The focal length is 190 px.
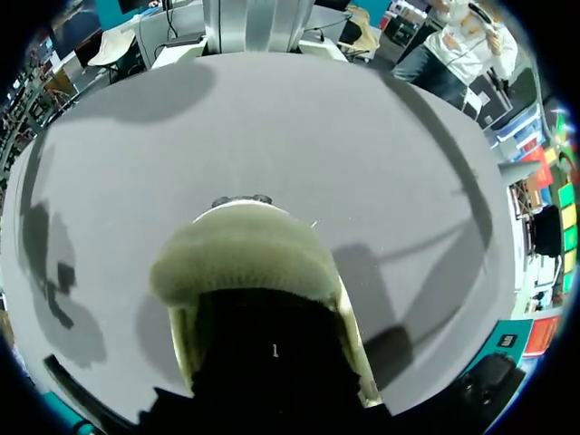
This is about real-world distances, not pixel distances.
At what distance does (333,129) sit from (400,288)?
0.184 meters

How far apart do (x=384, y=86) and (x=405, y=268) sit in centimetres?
29.5

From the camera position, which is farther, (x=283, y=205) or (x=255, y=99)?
(x=255, y=99)

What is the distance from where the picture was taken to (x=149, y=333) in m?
0.113

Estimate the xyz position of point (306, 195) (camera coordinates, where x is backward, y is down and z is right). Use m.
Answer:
(-0.166, -0.019, 0.020)

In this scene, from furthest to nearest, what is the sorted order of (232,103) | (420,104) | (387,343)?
(420,104), (232,103), (387,343)

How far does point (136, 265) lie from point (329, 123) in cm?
24.0

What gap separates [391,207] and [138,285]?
0.255 metres

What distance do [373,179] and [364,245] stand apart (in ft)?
0.231

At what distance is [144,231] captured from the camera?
0.444 ft

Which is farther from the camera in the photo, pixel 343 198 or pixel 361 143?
pixel 361 143

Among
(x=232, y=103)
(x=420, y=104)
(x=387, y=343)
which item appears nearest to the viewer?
(x=387, y=343)

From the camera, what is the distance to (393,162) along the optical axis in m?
0.196

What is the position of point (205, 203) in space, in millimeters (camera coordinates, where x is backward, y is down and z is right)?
(-151, -11, -65)

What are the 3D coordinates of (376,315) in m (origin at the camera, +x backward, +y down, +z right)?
(-0.149, 0.094, 0.088)

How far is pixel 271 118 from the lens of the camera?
182 mm

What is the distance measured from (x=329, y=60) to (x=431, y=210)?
0.920 feet

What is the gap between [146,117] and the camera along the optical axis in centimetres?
16.2

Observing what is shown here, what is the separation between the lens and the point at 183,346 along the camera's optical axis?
0.198ft

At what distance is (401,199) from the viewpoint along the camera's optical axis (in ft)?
0.604

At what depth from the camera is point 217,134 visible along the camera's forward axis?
0.168 m

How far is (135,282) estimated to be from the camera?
0.403 feet

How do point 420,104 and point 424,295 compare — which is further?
point 420,104
